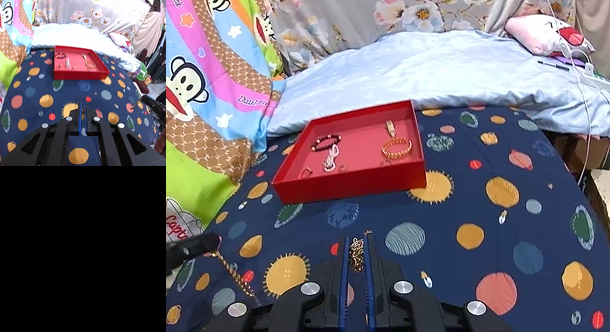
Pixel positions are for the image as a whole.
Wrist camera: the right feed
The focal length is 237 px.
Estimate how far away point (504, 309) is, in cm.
17.5
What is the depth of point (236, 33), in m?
0.739
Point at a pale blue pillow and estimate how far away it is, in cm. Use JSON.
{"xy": [432, 74], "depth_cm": 63.3}
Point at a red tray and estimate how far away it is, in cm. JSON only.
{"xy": [351, 188], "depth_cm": 35.2}
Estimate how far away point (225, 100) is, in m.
0.652
